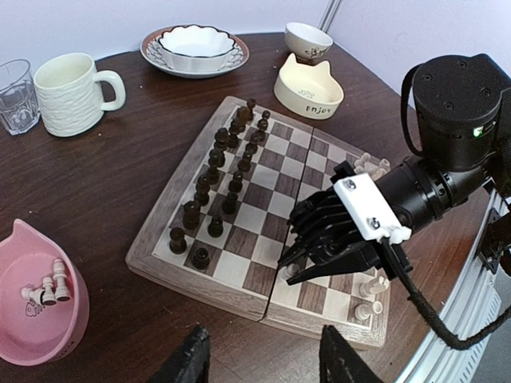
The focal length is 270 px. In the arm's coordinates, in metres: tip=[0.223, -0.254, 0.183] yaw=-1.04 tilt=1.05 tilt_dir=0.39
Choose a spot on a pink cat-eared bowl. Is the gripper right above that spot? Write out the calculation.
Pink cat-eared bowl: pixel (49, 343)
Where the gripper would land: (220, 352)
Offset right in the picture ≈ -0.170 m
Offset up in the picture ≈ -0.025 m (measured parallel to the ground, though from here the point appears above the landing spot)
Picture right, in the arm's axes = (cos(yaw), sin(yaw)) = (cos(-1.04), sin(-1.04)) = (0.506, -0.862)
Picture up, in the arm's axes = (-sin(yaw), cos(yaw)) = (0.862, 0.506)
Move = offset right × picture right + offset up × picture up = -0.170 × (0.506, -0.862) + (-0.025) × (0.862, 0.506) = (-0.108, 0.134) m
Goal = tip + move = (0.223, -0.254) + (-0.108, 0.134) = (0.115, -0.120) m
Distance to move = √((-0.108)² + 0.134²) = 0.172 m
Lined up (within 0.02 m)? 0.172 ≥ 0.02, so no
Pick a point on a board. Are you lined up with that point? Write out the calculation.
Board: pixel (295, 159)
Where the gripper would land: (220, 352)
Offset right in the picture ≈ 0.076 m
Offset up in the picture ≈ 0.236 m
Picture right, in the arm's axes = (cos(yaw), sin(yaw)) = (cos(-1.04), sin(-1.04)) = (0.506, -0.862)
Picture up, in the arm's axes = (-sin(yaw), cos(yaw)) = (0.862, 0.506)
Move = offset right × picture right + offset up × picture up = 0.076 × (0.506, -0.862) + 0.236 × (0.862, 0.506) = (0.242, 0.054) m
Goal = tip + move = (0.223, -0.254) + (0.242, 0.054) = (0.465, -0.200) m
Distance to move = √(0.242² + 0.054²) = 0.248 m
Lined up (within 0.02 m)? 0.248 ≥ 0.02, so no
